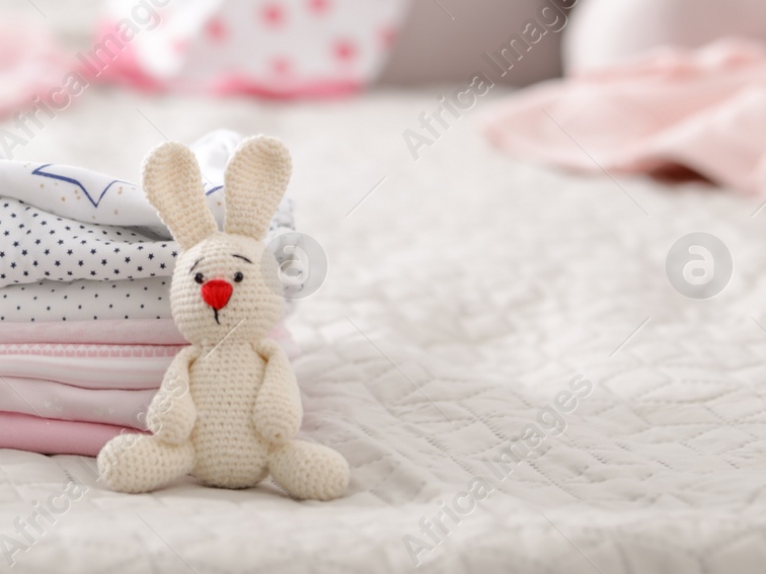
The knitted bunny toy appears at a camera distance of 66.6 cm.
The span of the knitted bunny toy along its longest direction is 11.0 cm.
